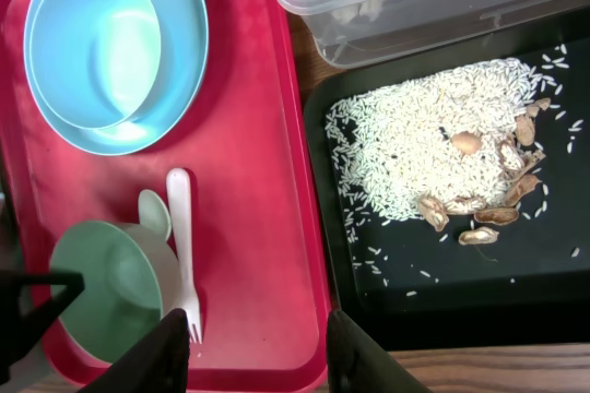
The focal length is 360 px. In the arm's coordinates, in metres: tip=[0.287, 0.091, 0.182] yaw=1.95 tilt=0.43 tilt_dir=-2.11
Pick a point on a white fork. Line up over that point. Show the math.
White fork: pixel (178, 176)
Going straight down, the gripper lands at: (321, 225)
Offset right in the image ~ -0.124 m
Offset up in the image ~ 0.033 m
Image right, in the arm's axes = (cos(yaw), sin(yaw)) = (cos(1.95), sin(1.95)) = (-0.370, 0.929)
Image up, in the arm's axes = (-sin(yaw), cos(yaw)) = (-0.929, -0.370)
Move = offset right * image right + offset up * image up = -0.124 * (-0.370, 0.929) + 0.033 * (-0.929, -0.370) = (0.015, -0.127) m
New position = tip + move = (0.287, 0.091) + (0.015, -0.127) = (0.302, -0.036) m
Length of the move = sqrt(0.015**2 + (-0.127)**2) = 0.128 m
Lined up before the move (within 0.02 m)? 0.128 >= 0.02, so no
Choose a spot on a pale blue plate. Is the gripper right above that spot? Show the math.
Pale blue plate: pixel (120, 140)
Going straight down, the gripper lands at: (321, 225)
Offset right in the image ~ -0.180 m
Offset up in the image ~ 0.065 m
Image right, in the arm's axes = (cos(yaw), sin(yaw)) = (cos(1.95), sin(1.95)) = (-0.370, 0.929)
Image up, in the arm's axes = (-sin(yaw), cos(yaw)) = (-0.929, -0.370)
Move = offset right * image right + offset up * image up = -0.180 * (-0.370, 0.929) + 0.065 * (-0.929, -0.370) = (0.006, -0.191) m
New position = tip + move = (0.287, 0.091) + (0.006, -0.191) = (0.293, -0.100) m
Length of the move = sqrt(0.006**2 + (-0.191)**2) = 0.191 m
Lined up (within 0.02 m)? 0.191 >= 0.02, so no
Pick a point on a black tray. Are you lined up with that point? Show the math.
Black tray: pixel (474, 310)
Going straight down, the gripper lands at: (321, 225)
Offset right in the image ~ 0.108 m
Offset up in the image ~ -0.060 m
Image right, in the arm's axes = (cos(yaw), sin(yaw)) = (cos(1.95), sin(1.95)) = (-0.370, 0.929)
Image up, in the arm's axes = (-sin(yaw), cos(yaw)) = (-0.929, -0.370)
Move = offset right * image right + offset up * image up = 0.108 * (-0.370, 0.929) + (-0.060) * (-0.929, -0.370) = (0.016, 0.123) m
New position = tip + move = (0.287, 0.091) + (0.016, 0.123) = (0.303, 0.214) m
Length of the move = sqrt(0.016**2 + 0.123**2) = 0.124 m
Lined up (within 0.02 m)? 0.124 >= 0.02, so no
